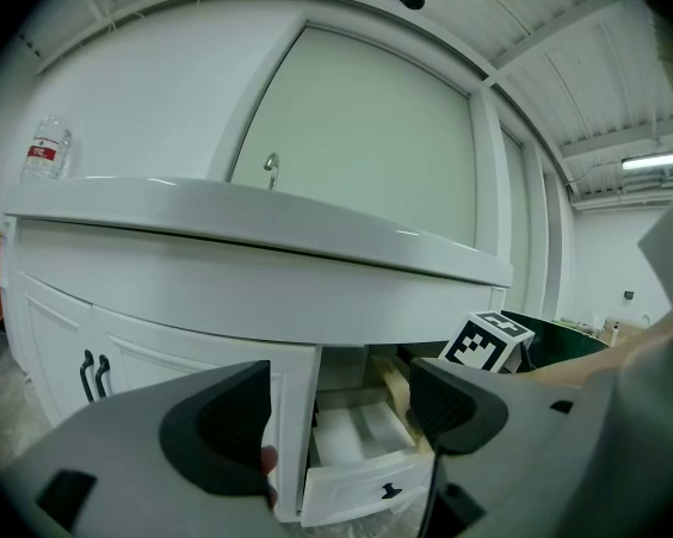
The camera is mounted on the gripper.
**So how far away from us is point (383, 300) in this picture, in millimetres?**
197

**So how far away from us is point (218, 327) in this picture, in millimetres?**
157

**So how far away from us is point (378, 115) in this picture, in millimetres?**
852

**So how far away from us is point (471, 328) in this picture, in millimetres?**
160

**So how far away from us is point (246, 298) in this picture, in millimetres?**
163

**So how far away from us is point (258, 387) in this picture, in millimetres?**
73

